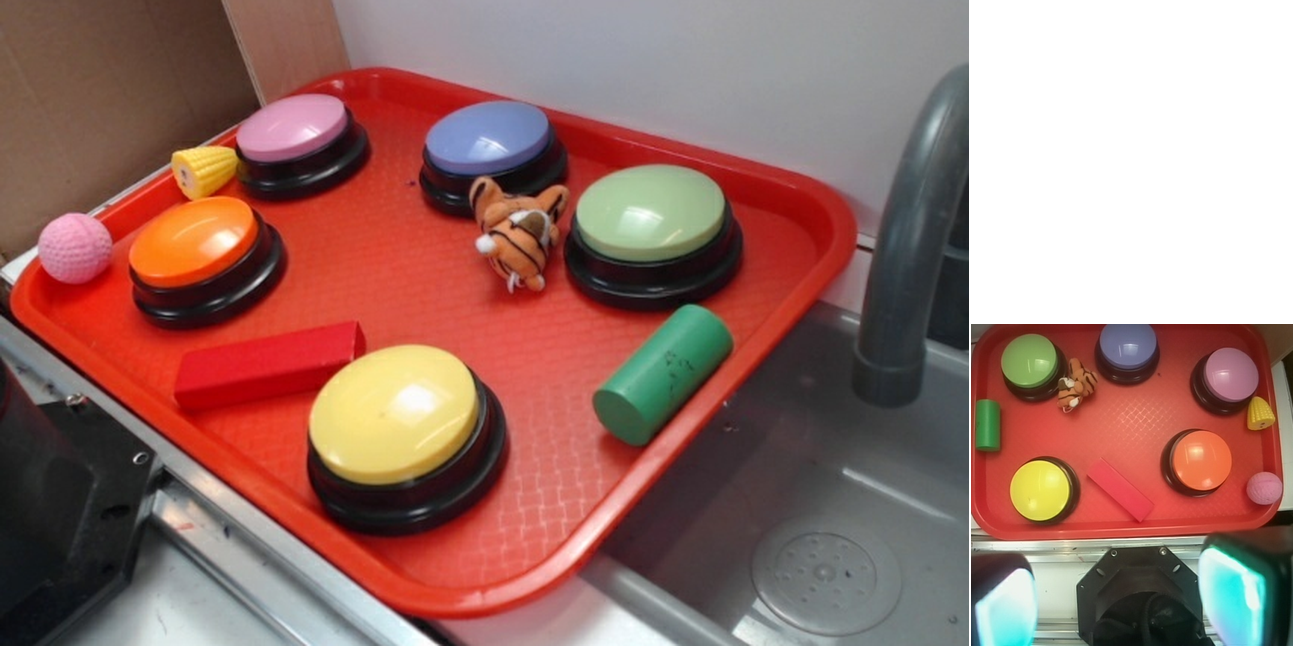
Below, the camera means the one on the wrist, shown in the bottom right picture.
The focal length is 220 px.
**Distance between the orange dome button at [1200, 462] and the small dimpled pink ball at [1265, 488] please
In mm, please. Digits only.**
86

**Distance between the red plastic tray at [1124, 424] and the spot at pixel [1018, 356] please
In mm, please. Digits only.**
158

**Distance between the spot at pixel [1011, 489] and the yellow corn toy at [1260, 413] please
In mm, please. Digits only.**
328

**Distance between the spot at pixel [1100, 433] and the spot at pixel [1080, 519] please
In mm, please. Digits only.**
118

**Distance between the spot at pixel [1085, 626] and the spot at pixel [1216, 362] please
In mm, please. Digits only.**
367

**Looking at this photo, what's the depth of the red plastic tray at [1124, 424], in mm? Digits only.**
298

